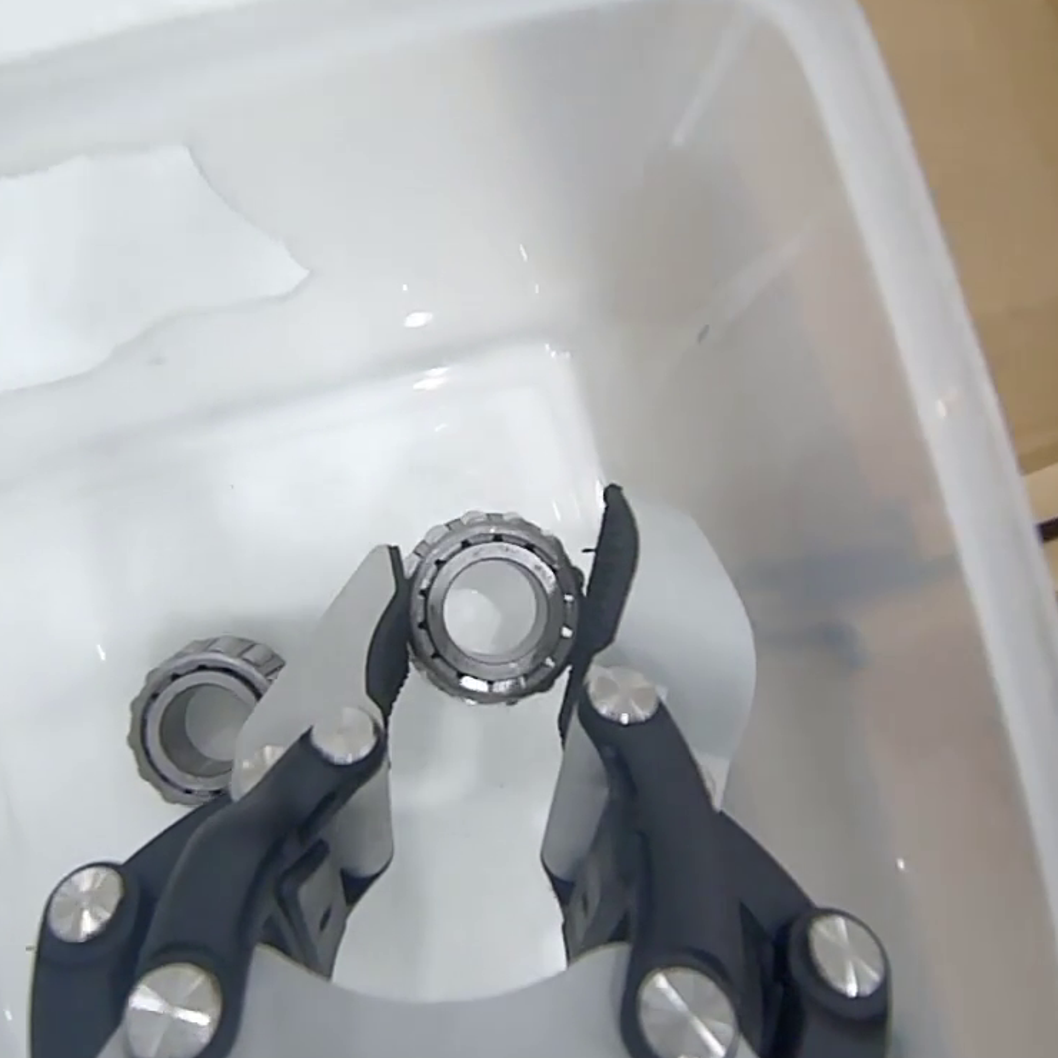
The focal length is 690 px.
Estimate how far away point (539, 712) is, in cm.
16.6
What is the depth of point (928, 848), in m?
0.092
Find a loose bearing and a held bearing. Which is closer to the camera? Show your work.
Loose bearing: pixel (200, 686), depth: about 15.1 cm
Held bearing: pixel (491, 675), depth: about 12.3 cm
Comparison: 12.3 < 15.1
Answer: held bearing
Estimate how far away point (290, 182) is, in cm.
9.8
